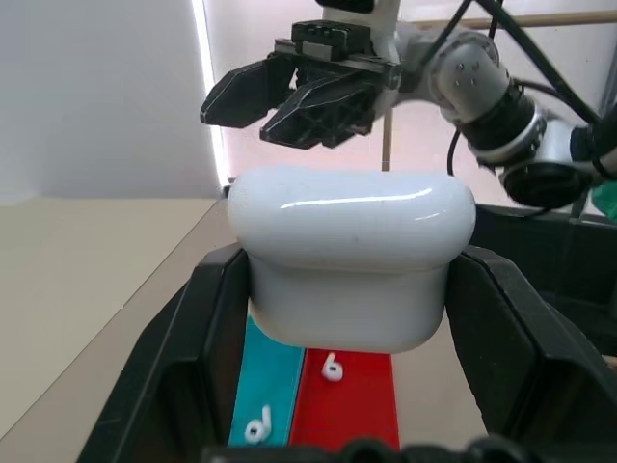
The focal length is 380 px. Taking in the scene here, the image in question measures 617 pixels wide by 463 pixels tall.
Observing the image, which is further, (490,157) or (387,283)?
(490,157)

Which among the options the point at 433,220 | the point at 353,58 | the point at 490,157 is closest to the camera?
the point at 433,220

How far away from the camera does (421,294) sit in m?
0.091

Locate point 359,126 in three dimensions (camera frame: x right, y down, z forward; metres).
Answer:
(0.028, -0.059, 0.213)

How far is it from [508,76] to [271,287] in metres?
0.290

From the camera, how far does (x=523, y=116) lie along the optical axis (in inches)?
11.60

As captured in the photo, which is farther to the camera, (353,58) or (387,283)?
(353,58)

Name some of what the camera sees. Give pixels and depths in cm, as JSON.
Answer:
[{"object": "white case", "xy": [352, 255], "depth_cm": 8.0}]

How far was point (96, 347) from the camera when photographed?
0.392m

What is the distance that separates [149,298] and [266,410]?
0.250 m

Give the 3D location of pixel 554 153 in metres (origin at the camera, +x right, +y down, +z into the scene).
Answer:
(0.197, -0.063, 0.300)

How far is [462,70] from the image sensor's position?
0.271 m

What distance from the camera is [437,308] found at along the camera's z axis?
0.094m

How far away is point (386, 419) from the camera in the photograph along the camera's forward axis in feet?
0.930

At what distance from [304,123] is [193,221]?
0.567m

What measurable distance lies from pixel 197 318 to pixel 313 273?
0.105 feet

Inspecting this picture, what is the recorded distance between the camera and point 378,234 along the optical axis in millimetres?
78

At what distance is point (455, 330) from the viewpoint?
9.0cm
